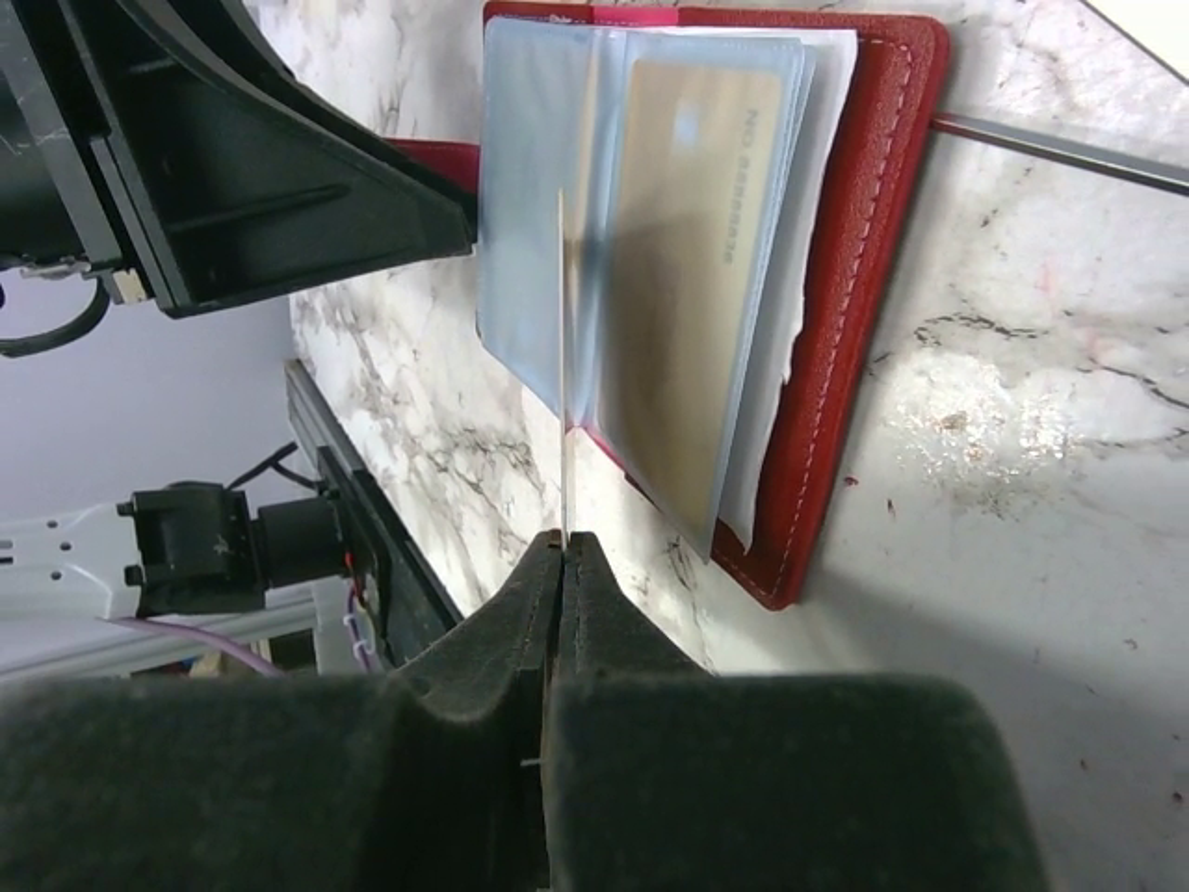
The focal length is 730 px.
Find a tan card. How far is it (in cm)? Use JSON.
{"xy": [699, 121], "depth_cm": 13.1}
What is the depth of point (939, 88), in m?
0.099
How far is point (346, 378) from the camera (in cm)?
51.0
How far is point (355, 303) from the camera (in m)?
0.443
